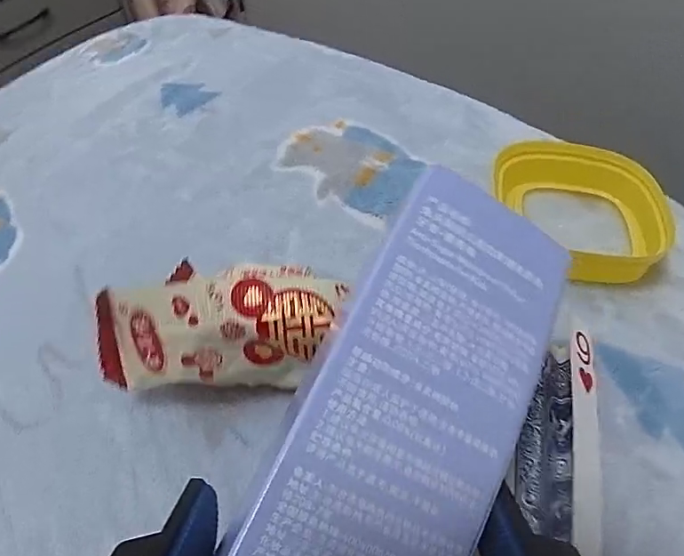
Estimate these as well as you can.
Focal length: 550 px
[request] Checking: how far is the point at (173, 422) from my camera right now (centimeters)?
[reply] 16.2
[request] I want the one farther from the camera, the lavender carton box at (361, 491) or the red-and-cream snack wrapper at (210, 340).
[reply] red-and-cream snack wrapper
[request] Where along the depth axis is the point at (438, 419), counting from the camera (centimeters)?
[reply] 10.2
[request] camera to the point at (645, 45) distance pls
(in centimeters)
[reply] 50.8
[request] Looking at this photo, what's the depth of the point at (372, 302) (centimeters)?
[reply] 10.9
[request] Tell me the distance from the viewpoint to the point at (592, 34). (in centimeters)
[reply] 55.7
